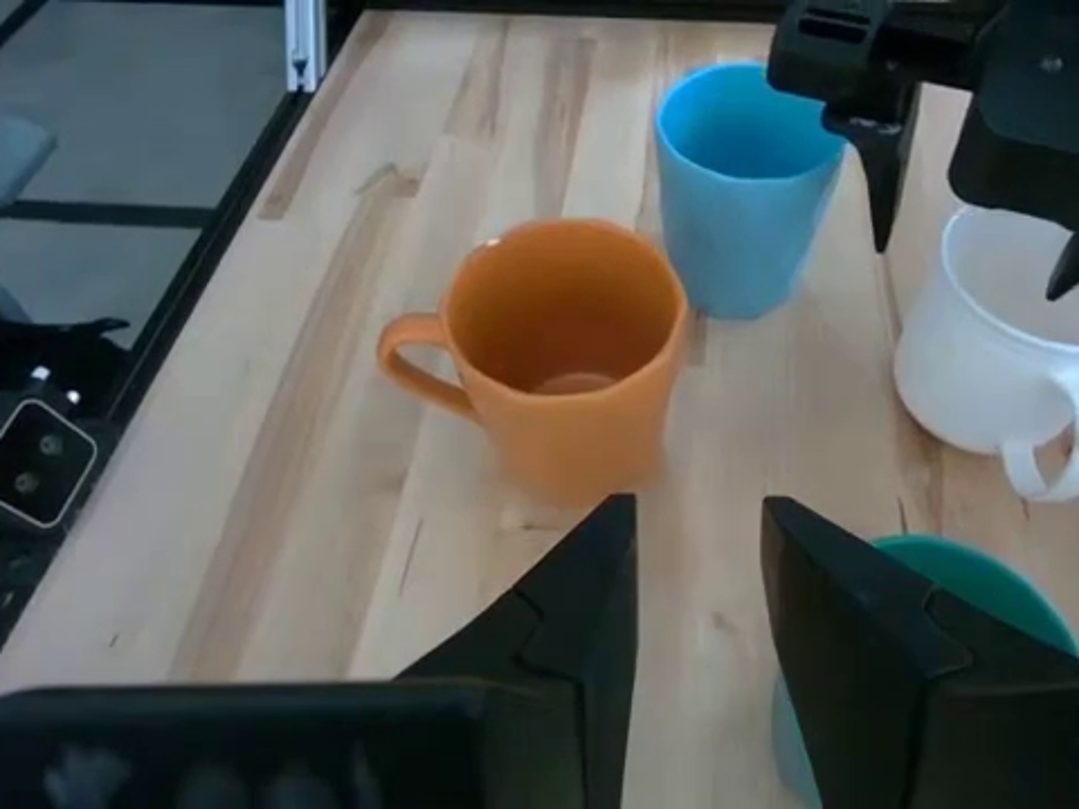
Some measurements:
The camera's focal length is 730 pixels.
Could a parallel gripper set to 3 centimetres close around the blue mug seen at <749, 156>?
No
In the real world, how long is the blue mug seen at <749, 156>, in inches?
About 4.7 inches, I think.
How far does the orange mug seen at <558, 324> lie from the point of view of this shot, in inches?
12.2 inches from the camera.
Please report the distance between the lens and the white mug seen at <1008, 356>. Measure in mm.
Close to 258 millimetres.
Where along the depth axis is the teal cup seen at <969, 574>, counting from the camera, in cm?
It's roughly 20.4 centimetres from the lens.
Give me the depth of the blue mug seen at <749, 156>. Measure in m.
Close to 0.366 metres.
